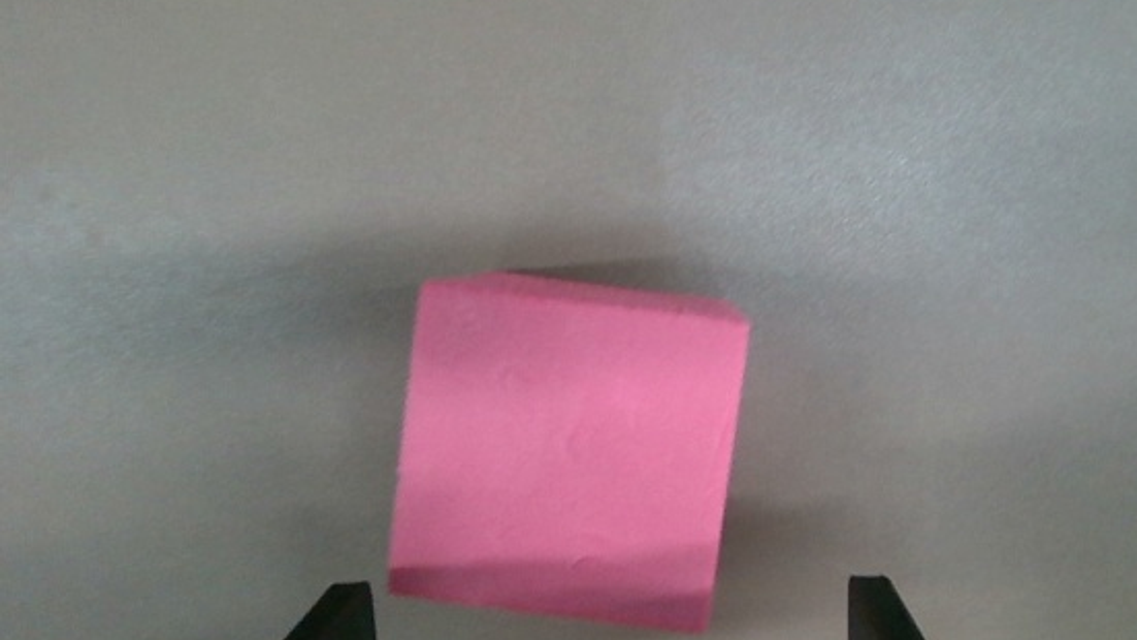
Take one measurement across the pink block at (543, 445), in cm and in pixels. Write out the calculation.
True span ≈ 6.0 cm
Edges: (402, 428), (728, 468)
Apparent span = √((728 - 402)² + (468 - 428)²) = 328 px
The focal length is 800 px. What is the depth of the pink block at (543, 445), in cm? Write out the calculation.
Depth = focal length · true span / apparent span = 800 · 6.0 / 328 = 14.6 cm
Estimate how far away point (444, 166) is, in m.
0.197
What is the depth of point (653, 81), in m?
0.195
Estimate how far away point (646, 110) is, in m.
0.196
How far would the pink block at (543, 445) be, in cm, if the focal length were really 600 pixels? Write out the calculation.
Depth = focal length · true span / apparent span = 600 · 6.0 / 328 = 11.0 cm
